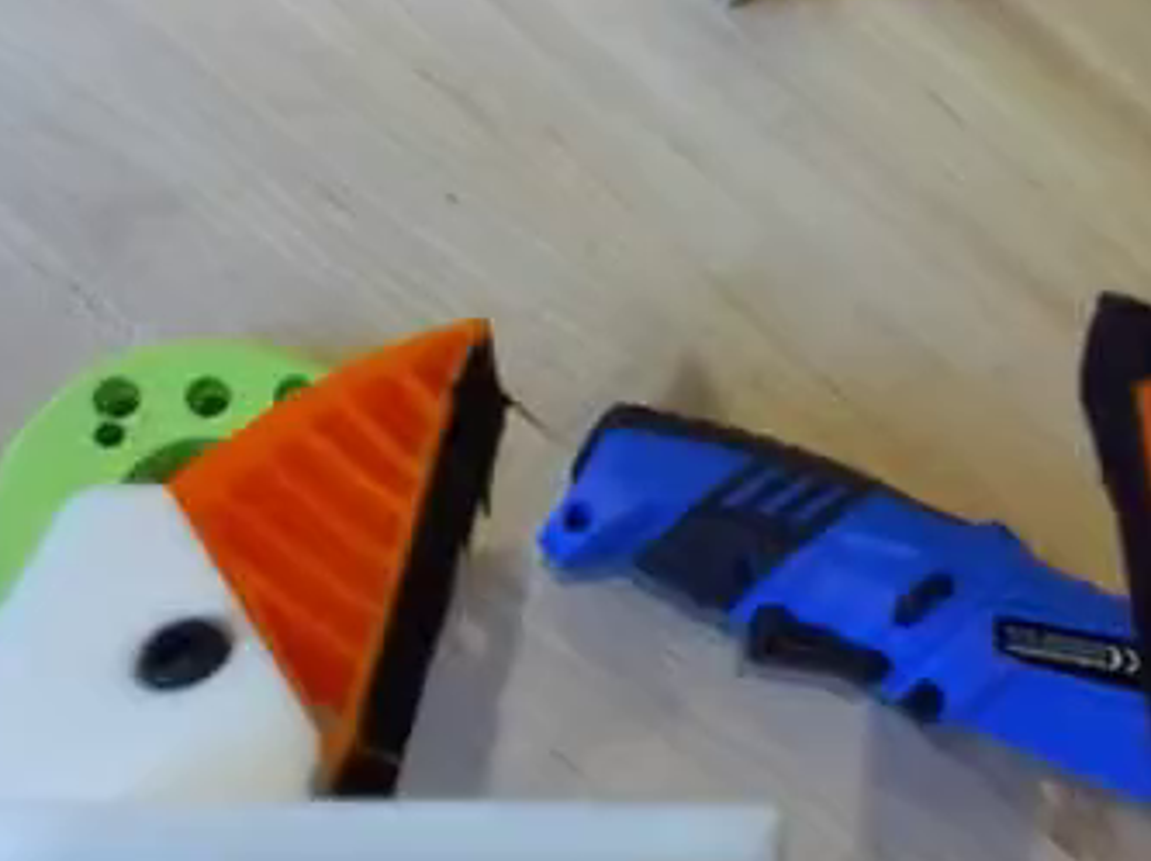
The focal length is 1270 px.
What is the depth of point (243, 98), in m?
0.341
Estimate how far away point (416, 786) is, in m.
0.284
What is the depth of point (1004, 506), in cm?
35.5
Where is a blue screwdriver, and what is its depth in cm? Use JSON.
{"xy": [845, 589], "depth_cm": 29.2}
